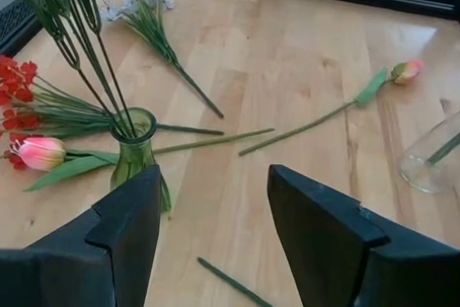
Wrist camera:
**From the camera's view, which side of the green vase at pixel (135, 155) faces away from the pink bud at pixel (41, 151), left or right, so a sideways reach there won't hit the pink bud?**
Right.

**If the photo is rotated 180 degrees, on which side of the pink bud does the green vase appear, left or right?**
Left.

